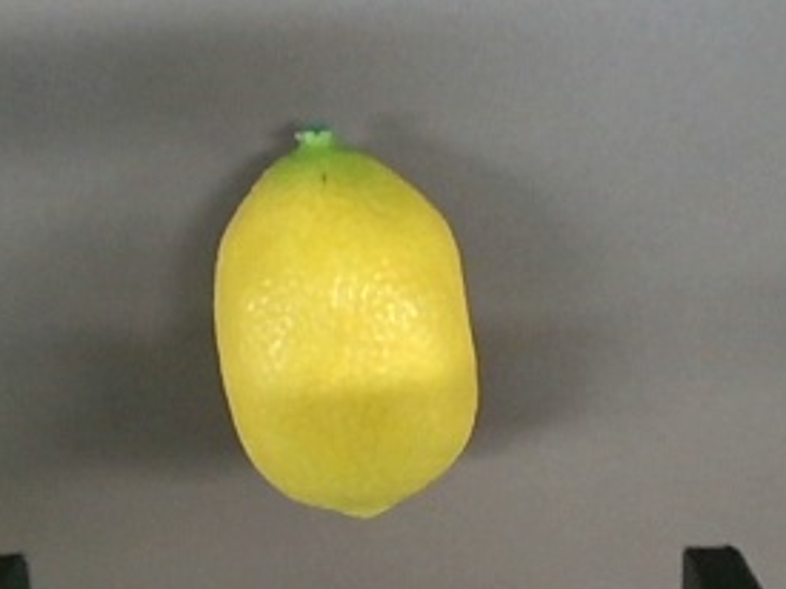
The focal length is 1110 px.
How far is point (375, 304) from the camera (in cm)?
24.0
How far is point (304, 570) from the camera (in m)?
0.312
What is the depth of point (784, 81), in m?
0.285
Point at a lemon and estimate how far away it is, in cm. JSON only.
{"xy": [344, 327], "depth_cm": 23.9}
